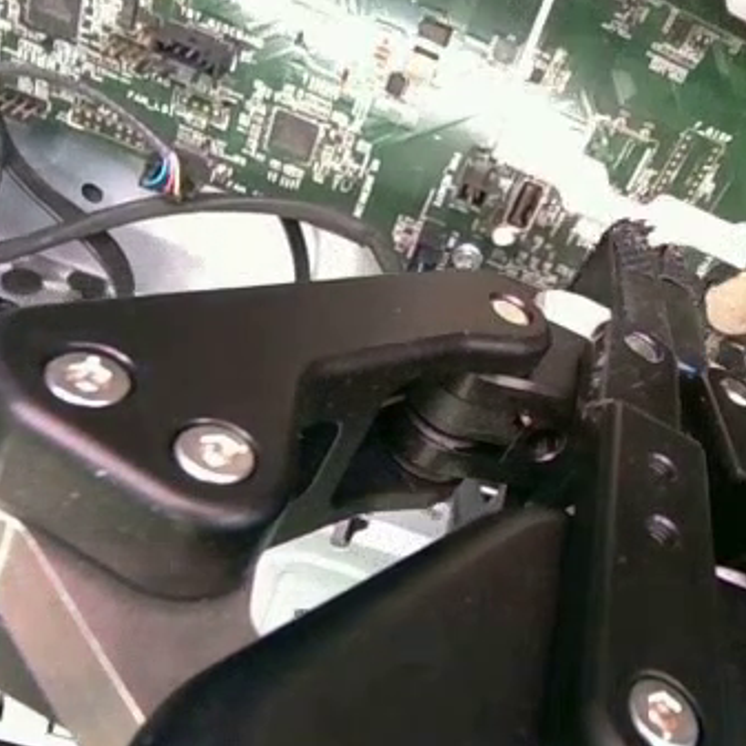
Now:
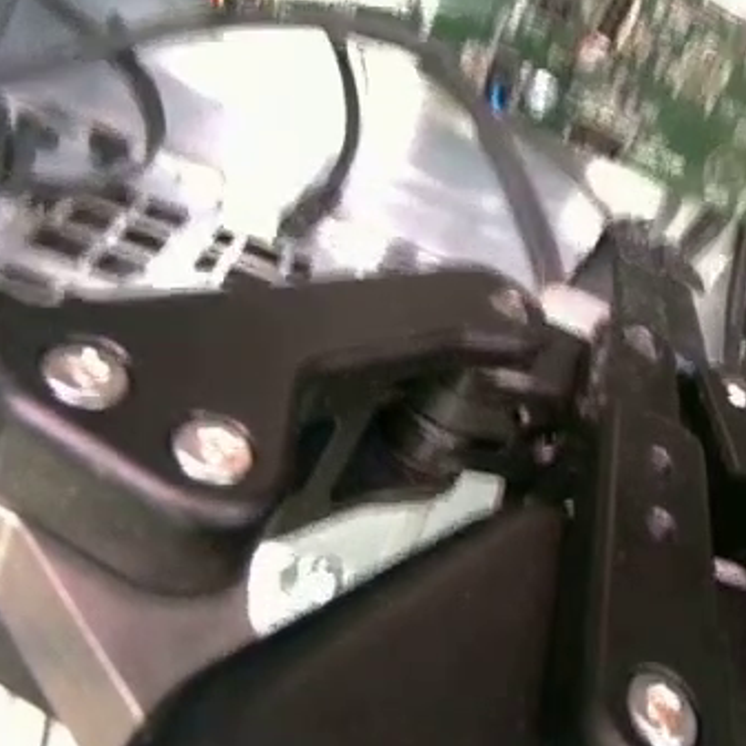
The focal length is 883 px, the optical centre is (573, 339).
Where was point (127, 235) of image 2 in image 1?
hidden
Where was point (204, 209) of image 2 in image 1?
hidden
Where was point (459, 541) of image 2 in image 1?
on the gripper
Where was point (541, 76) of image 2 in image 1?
[465, 244]
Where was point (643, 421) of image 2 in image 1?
on the gripper
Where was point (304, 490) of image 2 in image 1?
on the gripper
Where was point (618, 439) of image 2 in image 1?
on the gripper
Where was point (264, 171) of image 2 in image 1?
hidden
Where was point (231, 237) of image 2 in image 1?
hidden
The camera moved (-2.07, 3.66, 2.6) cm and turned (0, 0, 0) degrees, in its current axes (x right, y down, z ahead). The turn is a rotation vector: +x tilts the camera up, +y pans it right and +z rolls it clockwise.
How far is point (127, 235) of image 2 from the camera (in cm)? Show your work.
In image 1: hidden, so can't triangulate
Depth by eye ≈ 21.6 cm
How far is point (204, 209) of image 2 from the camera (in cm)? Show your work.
In image 1: hidden, so can't triangulate
Depth by eye ≈ 23.7 cm
